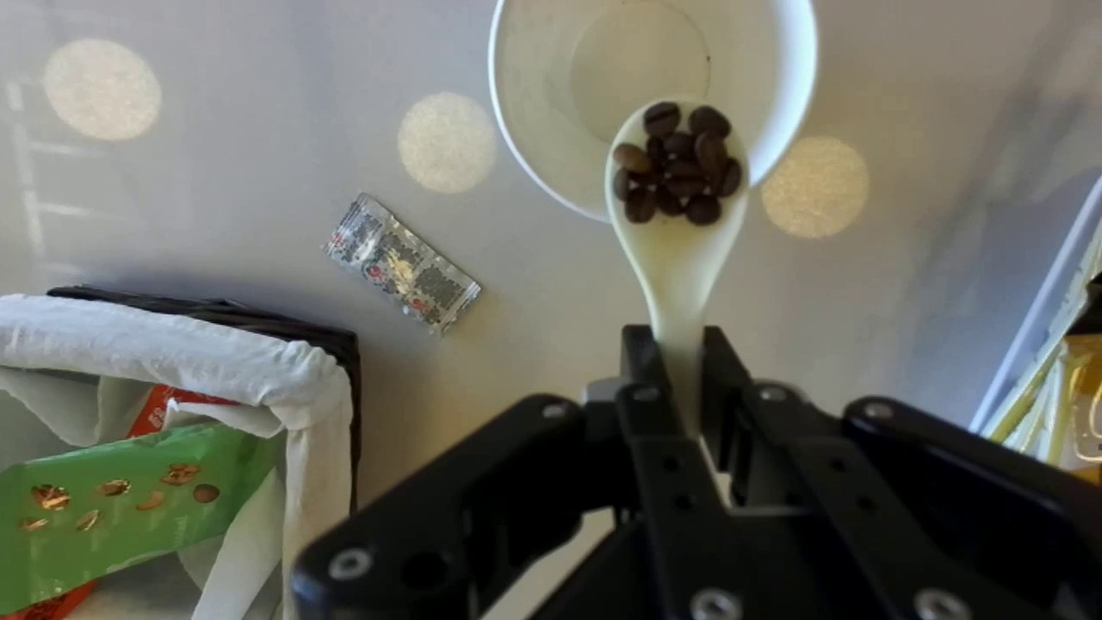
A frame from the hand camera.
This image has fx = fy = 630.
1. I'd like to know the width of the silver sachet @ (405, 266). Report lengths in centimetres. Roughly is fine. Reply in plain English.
The physical width of the silver sachet @ (405, 266) comes out to 3 cm.
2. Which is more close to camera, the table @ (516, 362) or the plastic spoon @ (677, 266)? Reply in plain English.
Between the table @ (516, 362) and the plastic spoon @ (677, 266), the one that comes first in depth is the plastic spoon.
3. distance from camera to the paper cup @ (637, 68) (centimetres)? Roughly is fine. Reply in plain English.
Along the camera's viewing axis, the paper cup @ (637, 68) is 27 cm out.
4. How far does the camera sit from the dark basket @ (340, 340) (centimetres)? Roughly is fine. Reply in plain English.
The distance between the lens and the dark basket @ (340, 340) is 31 cm.
